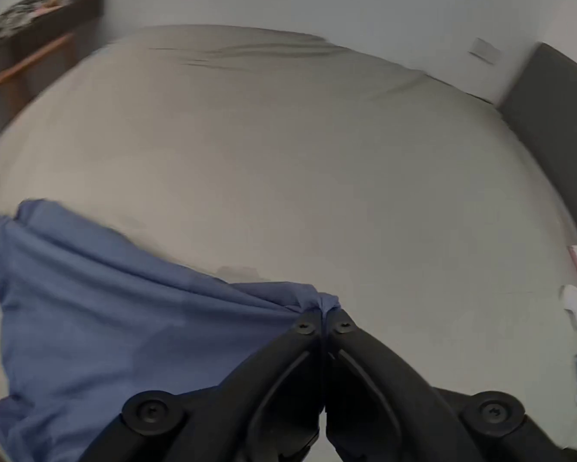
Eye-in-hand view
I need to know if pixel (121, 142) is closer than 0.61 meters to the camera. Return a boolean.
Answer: True
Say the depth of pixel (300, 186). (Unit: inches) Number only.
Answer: 16
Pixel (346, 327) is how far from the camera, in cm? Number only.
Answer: 9
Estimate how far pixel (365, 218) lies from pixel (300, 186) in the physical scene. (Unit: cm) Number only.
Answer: 12
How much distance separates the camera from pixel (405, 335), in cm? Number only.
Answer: 29
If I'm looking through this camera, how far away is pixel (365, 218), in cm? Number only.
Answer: 38
